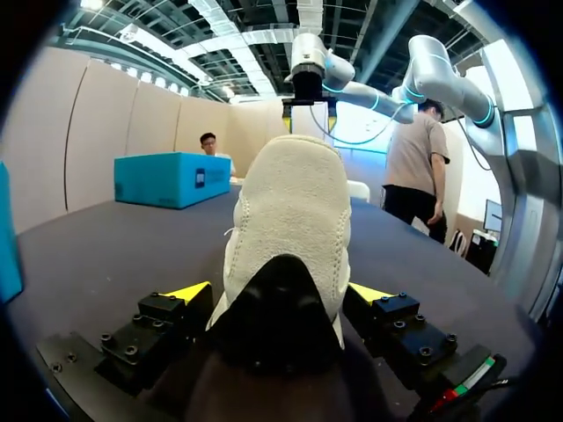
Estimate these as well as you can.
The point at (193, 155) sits 17.2 inches from the camera.
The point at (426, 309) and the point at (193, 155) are 21.6 inches apart.
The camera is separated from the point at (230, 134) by 100.8 inches.
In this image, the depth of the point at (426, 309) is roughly 5.0 inches.
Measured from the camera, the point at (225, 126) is 100.5 inches away.
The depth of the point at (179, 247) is 8.9 inches.
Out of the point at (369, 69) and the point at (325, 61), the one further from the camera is the point at (369, 69).
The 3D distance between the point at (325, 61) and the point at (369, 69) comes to 180.1 inches.
